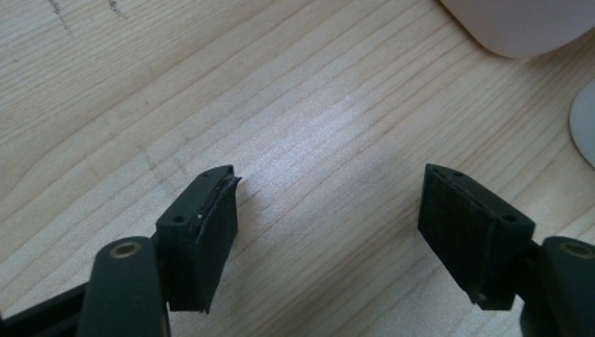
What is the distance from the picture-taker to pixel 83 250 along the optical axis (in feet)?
0.357

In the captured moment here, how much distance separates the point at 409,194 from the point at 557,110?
2.82 inches

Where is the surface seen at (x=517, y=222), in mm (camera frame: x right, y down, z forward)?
(46, 11, 63)

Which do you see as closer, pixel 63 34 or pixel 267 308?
pixel 267 308

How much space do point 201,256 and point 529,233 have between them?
7.1cm

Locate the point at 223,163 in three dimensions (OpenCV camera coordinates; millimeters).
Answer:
(-28, -2, 116)

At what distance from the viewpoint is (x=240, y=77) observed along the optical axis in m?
0.124

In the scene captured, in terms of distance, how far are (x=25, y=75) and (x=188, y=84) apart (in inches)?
2.62

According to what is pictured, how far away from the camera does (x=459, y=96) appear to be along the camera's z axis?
0.123 metres

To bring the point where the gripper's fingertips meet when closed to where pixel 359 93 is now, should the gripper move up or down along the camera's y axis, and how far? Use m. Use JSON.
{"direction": "up", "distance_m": 0.038}

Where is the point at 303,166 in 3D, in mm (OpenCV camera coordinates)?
(2, -1, 116)

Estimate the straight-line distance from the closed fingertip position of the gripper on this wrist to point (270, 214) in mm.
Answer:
22

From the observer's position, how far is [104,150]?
0.383ft

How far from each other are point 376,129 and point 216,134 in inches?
2.46

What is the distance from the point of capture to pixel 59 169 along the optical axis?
0.115 metres

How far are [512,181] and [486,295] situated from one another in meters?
0.065

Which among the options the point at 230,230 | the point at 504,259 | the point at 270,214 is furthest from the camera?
the point at 270,214

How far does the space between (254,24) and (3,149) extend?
11.0 cm

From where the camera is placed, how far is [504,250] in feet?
0.213

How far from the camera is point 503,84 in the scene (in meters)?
0.124

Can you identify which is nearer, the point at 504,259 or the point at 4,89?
the point at 504,259

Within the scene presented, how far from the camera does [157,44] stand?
0.127m

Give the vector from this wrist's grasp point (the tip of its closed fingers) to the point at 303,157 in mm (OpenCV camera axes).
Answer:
(-7, -12, 3)

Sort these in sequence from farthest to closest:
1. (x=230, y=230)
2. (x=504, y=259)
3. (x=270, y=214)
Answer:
(x=270, y=214), (x=230, y=230), (x=504, y=259)

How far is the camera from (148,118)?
0.120 m

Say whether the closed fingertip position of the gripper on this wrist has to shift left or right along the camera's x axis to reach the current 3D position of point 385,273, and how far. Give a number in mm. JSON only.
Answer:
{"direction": "right", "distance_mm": 21}
